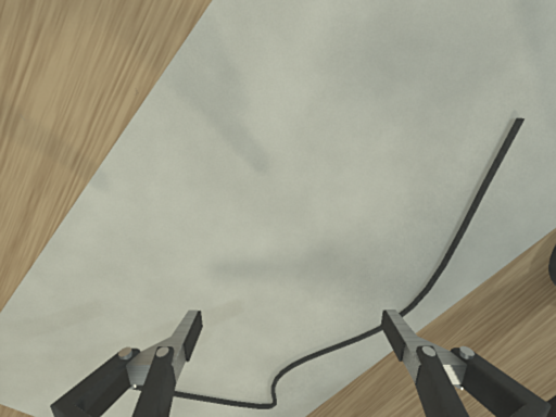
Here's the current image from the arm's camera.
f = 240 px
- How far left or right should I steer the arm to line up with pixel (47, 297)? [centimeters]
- 17.4 centimeters to the left
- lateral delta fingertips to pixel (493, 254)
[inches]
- 6.3 inches to the right
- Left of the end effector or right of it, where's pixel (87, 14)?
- left
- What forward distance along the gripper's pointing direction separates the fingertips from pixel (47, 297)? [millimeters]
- 44 millimeters
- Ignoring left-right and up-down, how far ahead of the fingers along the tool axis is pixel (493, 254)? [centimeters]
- 6.6 centimeters
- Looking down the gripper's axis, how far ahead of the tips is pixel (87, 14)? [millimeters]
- 41 millimeters
